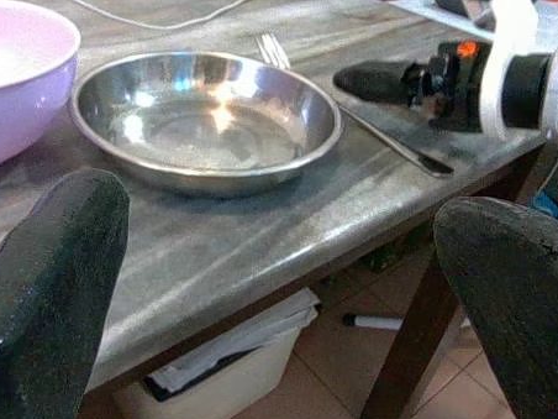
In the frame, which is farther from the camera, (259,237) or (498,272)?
(259,237)

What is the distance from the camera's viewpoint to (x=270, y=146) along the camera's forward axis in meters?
0.322

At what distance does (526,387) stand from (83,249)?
0.070m

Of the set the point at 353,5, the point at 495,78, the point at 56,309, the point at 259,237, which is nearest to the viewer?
the point at 56,309

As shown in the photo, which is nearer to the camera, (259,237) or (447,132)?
(259,237)

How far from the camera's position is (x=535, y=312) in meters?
0.076

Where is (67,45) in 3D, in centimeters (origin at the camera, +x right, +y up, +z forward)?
(-12.1, 9.4, 27.6)

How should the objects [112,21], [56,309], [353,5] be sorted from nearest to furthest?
[56,309], [112,21], [353,5]

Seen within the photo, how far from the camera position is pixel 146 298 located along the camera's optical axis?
0.210 m

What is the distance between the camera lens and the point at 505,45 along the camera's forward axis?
30.4 centimetres

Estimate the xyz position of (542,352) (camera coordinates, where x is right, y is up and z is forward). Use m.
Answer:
(0.038, -0.020, 0.075)

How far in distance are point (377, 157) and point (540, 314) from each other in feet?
0.848

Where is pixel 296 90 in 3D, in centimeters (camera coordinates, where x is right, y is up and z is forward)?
(1.2, 8.2, 34.3)

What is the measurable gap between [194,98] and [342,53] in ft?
0.664

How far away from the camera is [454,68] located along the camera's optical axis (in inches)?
12.67

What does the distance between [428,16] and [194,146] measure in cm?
50.3

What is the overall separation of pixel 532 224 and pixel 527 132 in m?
0.343

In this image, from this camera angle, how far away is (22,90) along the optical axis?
0.693 ft

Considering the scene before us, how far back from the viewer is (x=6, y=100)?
8.18 inches

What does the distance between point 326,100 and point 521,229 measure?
25.5 cm

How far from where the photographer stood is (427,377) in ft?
2.727

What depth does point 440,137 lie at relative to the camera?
0.361m

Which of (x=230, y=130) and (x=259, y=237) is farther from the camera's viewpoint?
(x=230, y=130)
